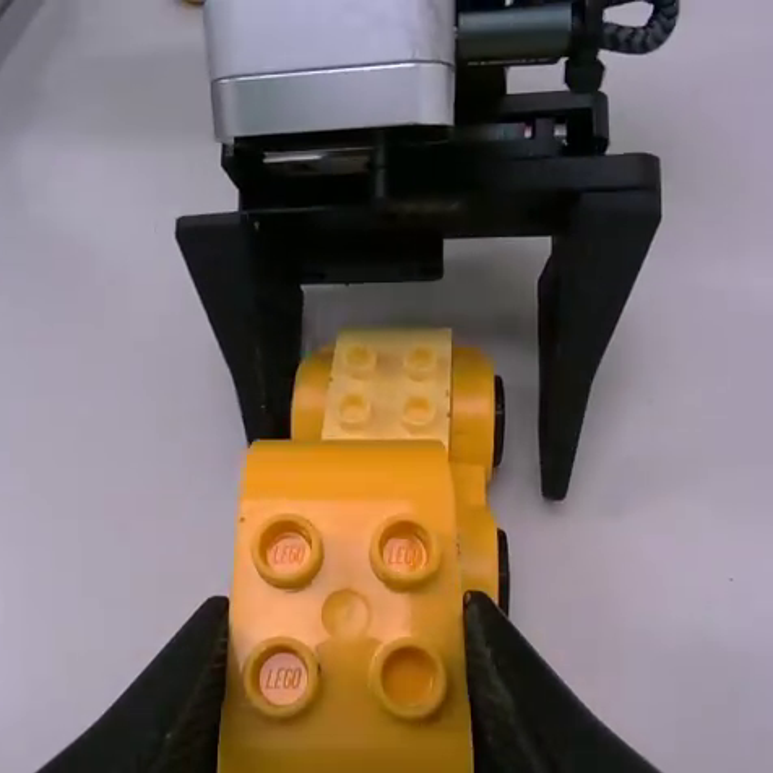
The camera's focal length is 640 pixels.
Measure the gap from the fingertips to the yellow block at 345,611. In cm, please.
Roughly 1.2 centimeters.
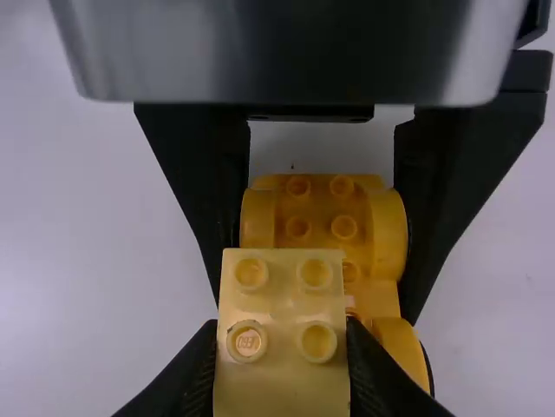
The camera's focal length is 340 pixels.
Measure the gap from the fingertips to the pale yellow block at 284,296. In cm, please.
Roughly 1.6 centimeters.
